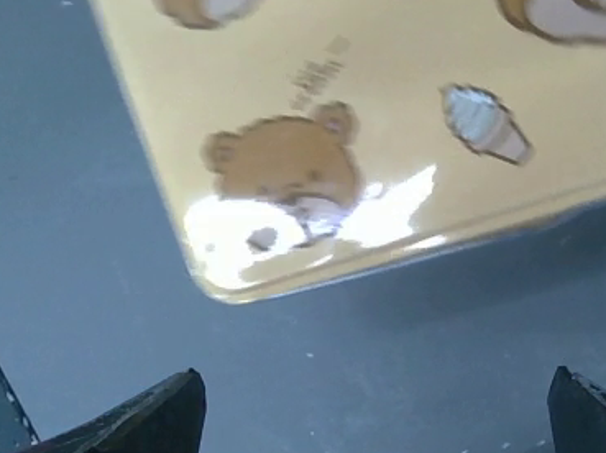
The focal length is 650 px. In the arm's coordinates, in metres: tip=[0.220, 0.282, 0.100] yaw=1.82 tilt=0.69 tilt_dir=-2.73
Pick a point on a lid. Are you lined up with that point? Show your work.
Lid: pixel (368, 84)
Going straight down, the gripper lands at: (411, 309)
Error right in the picture ≈ -0.005 m
Error up in the picture ≈ 0.070 m
Picture right, in the arm's axes = (cos(yaw), sin(yaw)) = (cos(1.82), sin(1.82)) = (-0.247, 0.969)
Picture up, in the arm's axes = (-sin(yaw), cos(yaw)) = (-0.969, -0.247)
Move = error right · picture right + error up · picture up = -0.005 · (-0.247, 0.969) + 0.070 · (-0.969, -0.247) = (-0.067, -0.022) m
Target = tip + move = (0.220, 0.282) + (-0.067, -0.022) = (0.153, 0.260) m
Length of the move = √((-0.067)² + (-0.022)²) = 0.071 m
Lined up (within 0.02 m)? 0.071 ≥ 0.02, so no
